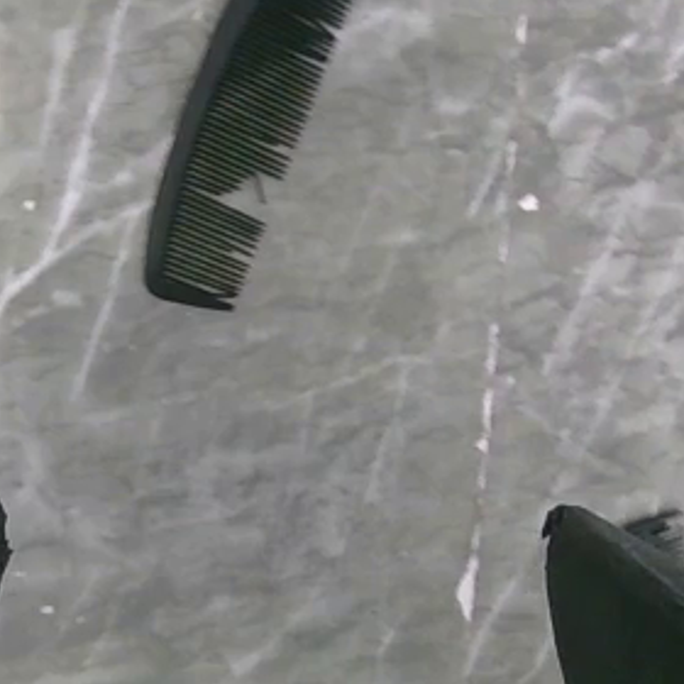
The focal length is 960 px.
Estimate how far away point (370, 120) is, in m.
0.306
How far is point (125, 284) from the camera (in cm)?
29.2
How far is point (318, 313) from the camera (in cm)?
31.3
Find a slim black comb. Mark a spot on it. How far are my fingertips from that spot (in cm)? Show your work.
Where the fingertips would meet: pixel (271, 520), depth ≈ 14.9 cm
Slim black comb: pixel (272, 45), depth ≈ 29.1 cm
Forward = object depth − fingertip depth = 29.1 − 14.9 = 14.2 cm
Right of the fingertips ≈ -0.5 cm
Down from the fingertips ≈ -12.8 cm
Distance = √(forward² + right² + down²) = √(14.2² + (-0.5)² + (-12.8)²) = 19.1 cm
